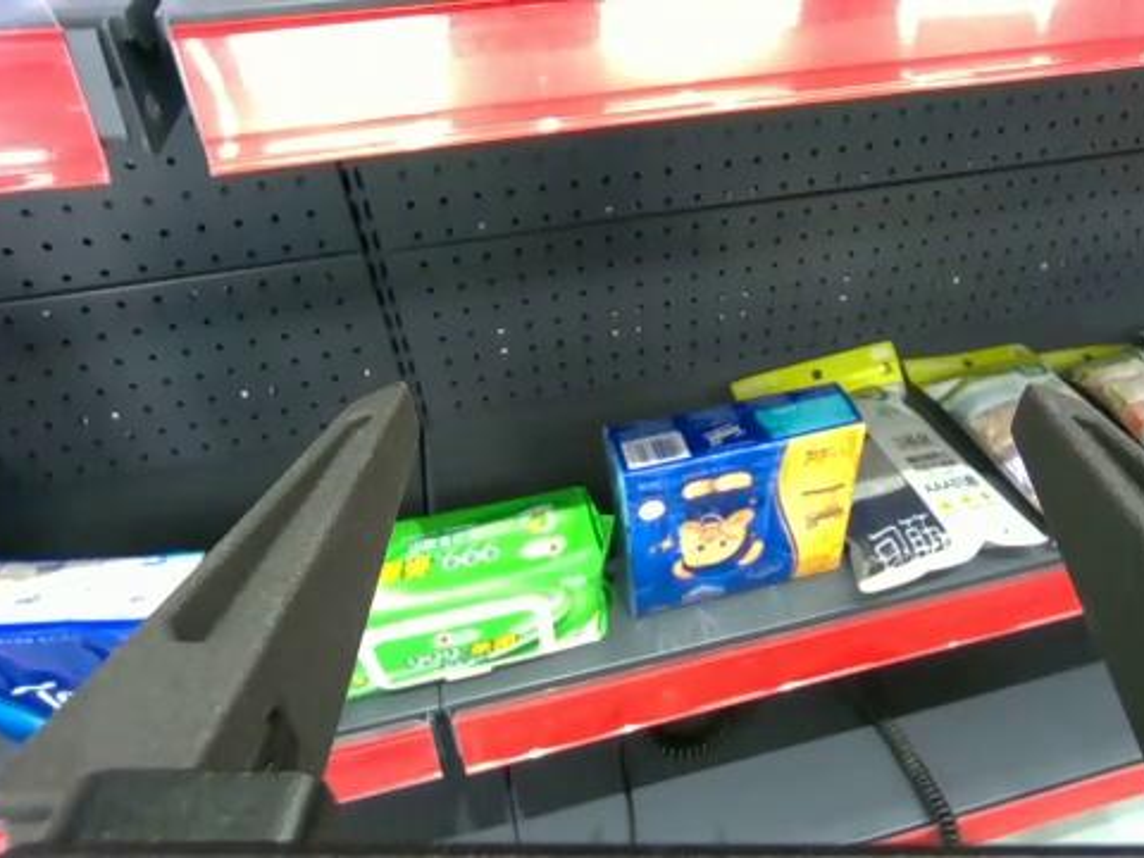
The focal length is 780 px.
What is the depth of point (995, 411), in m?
0.665
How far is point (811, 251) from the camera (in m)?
0.643
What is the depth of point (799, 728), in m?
0.892
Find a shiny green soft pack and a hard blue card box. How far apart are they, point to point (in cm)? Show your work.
Shiny green soft pack: at (485, 592), depth ≈ 45.9 cm
Hard blue card box: at (732, 496), depth ≈ 49.2 cm
Gap across the image ≈ 15.8 cm
Depth gap = 49.2 − 45.9 = 3.3 cm
Distance = √(gap across the image² + depth gap²) = √(15.8² + 3.3²) = 16.1 cm
